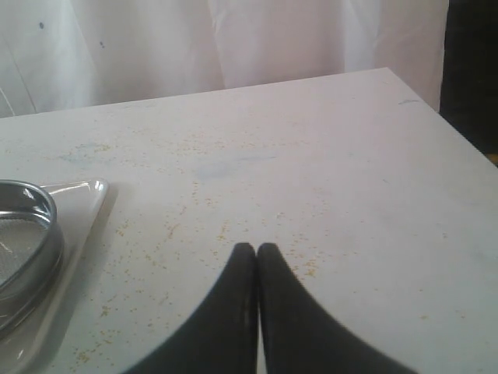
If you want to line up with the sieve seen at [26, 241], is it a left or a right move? Left, that's it.
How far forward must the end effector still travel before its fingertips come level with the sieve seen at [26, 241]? Roughly 24.4 centimeters ahead of the tips.
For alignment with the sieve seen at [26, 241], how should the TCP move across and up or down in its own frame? It's 22.3 centimeters left and 12.9 centimeters down.
